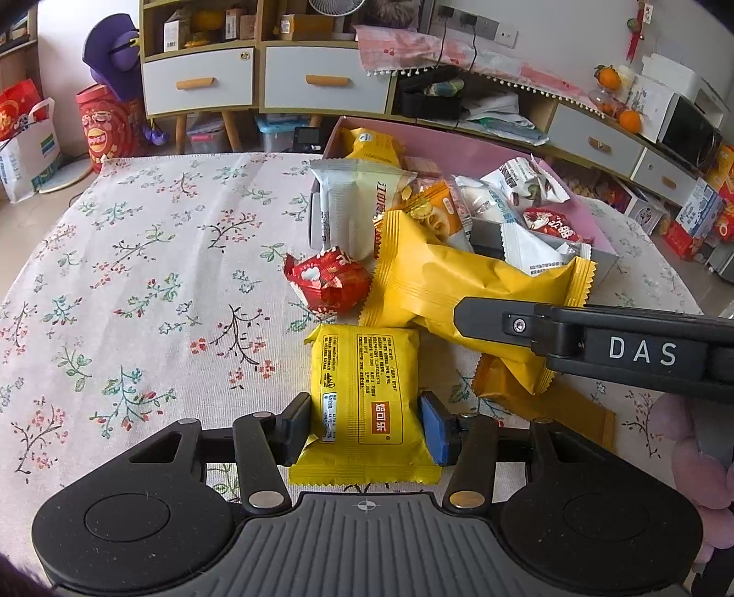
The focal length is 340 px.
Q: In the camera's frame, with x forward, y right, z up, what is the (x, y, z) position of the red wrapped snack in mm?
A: [182, -22, 19]
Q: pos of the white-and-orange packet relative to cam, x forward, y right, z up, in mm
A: [193, -7, 67]
